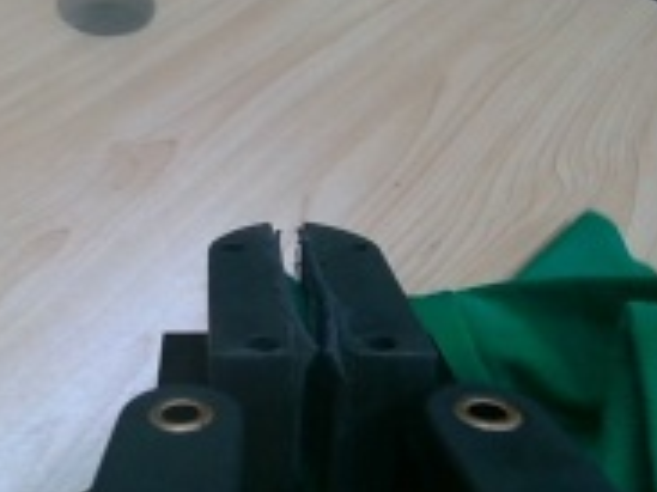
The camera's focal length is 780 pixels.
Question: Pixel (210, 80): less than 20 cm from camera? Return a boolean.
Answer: False

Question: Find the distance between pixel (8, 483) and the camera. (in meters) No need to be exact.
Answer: 0.24 m.

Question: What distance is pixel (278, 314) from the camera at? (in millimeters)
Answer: 87 mm.

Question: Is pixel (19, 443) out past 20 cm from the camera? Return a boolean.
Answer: True

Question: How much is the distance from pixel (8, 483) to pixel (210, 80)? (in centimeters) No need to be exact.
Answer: 21 cm.

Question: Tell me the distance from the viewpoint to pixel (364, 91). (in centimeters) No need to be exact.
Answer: 38 cm.

